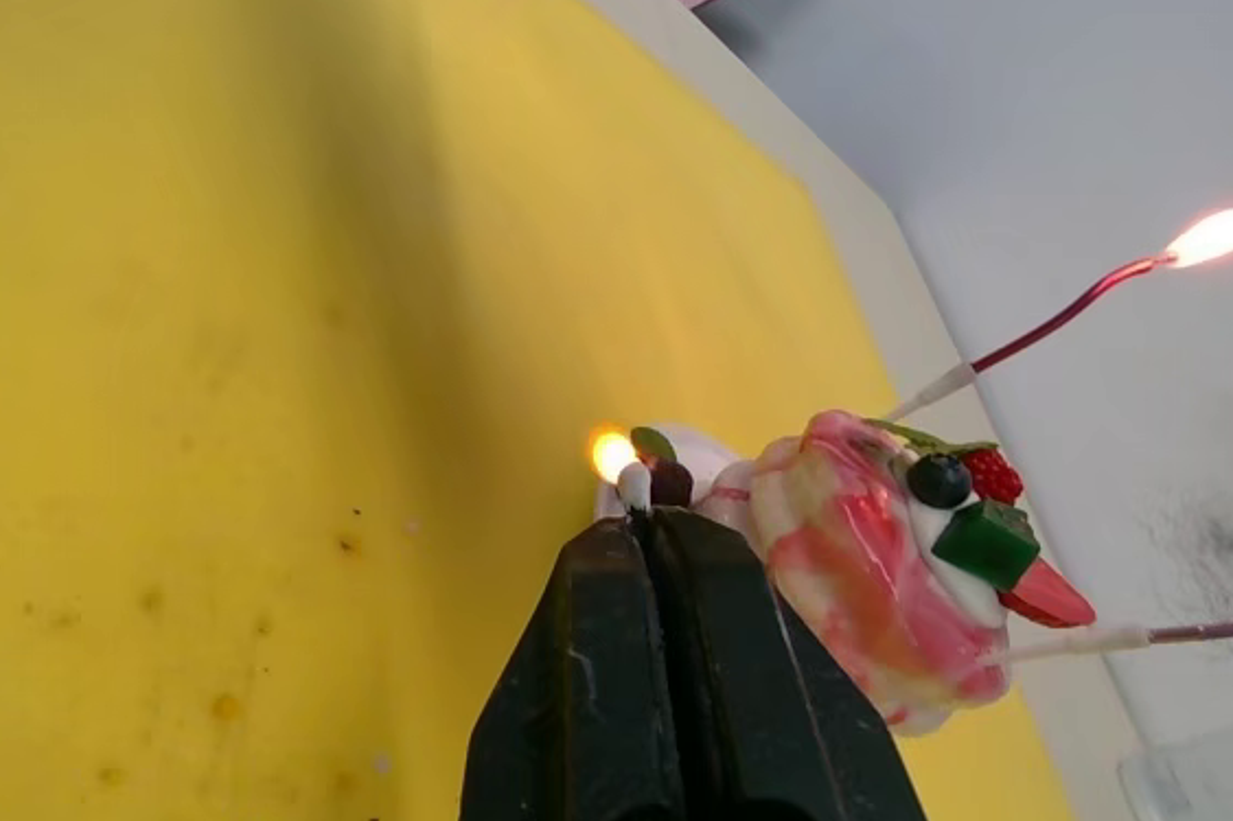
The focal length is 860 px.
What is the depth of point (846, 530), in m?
0.19
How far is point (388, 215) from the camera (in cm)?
22.5
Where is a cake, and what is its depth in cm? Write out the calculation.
Pixel: (866, 565)
Edges: (805, 429), (1001, 653)
Size in pixels = √((1001 - 805)² + (653 - 429)²) = 298 px
Actual size ≈ 6.9 cm
Distance from the camera = focal length · actual size / size in pixels = 860 · 6.9 / 298 = 19.9 cm
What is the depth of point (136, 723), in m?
0.13
